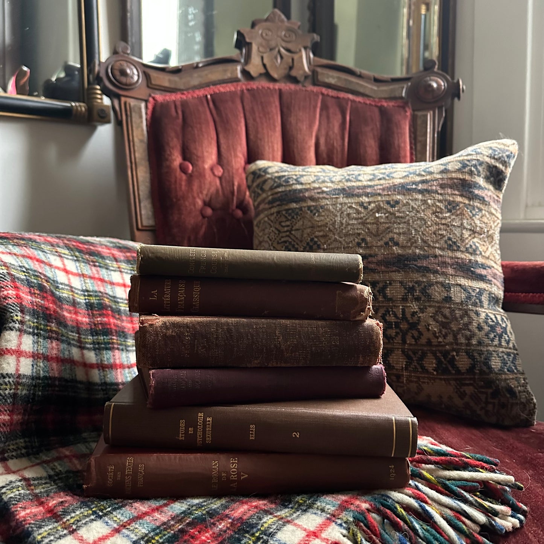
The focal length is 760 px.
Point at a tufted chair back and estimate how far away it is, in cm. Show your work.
Location: (255, 124)
Edges: (128, 154), (459, 83)
Size in the image = √((459 - 128)² + (154 - 83)²) = 339 px
True size ≈ 47.7 cm
Depth = focal length × true size / size in the image = 760 × 47.7 / 339 = 106.9 cm
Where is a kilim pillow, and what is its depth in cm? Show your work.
Location: (416, 268)
Edges: (327, 166), (534, 420)
Size in the image = √((534 - 327)² + (420 - 166)²) = 328 px
True size ≈ 36.3 cm
Depth = focal length × true size / size in the image = 760 × 36.3 / 328 = 84.1 cm
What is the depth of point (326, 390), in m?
0.702
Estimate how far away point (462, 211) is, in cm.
84.9
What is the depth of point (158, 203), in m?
1.044
